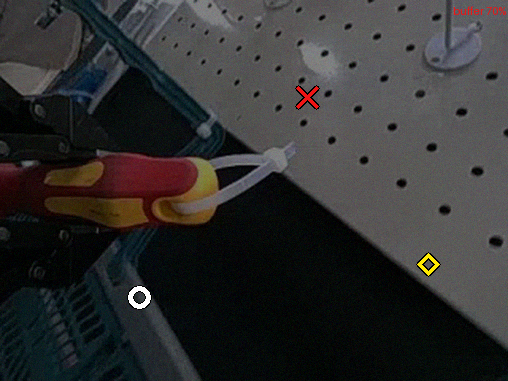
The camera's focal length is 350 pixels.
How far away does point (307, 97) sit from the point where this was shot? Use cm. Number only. 26.9
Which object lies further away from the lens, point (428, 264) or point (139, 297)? point (139, 297)
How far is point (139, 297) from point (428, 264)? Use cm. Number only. 20.9
